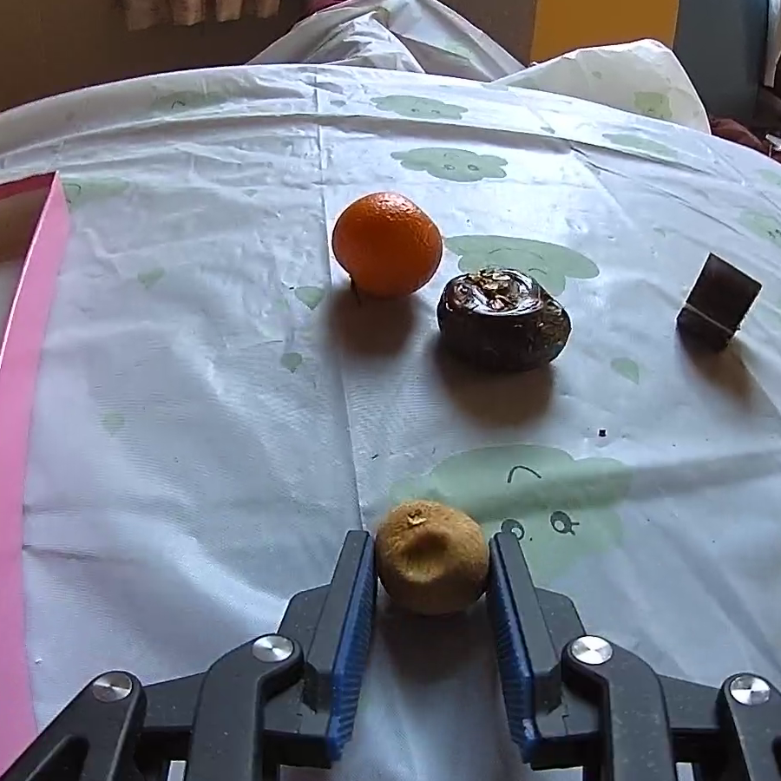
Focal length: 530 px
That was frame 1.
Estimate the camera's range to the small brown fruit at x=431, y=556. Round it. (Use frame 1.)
11 cm
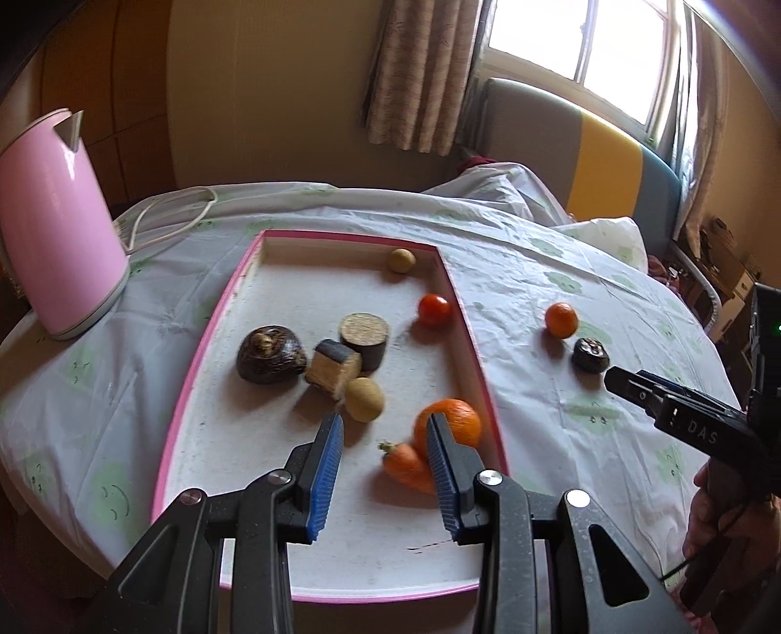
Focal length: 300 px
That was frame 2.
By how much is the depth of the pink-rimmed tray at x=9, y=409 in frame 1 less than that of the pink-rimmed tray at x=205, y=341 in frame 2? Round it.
6 cm
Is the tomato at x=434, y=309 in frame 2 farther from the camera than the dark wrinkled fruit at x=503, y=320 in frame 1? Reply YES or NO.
YES
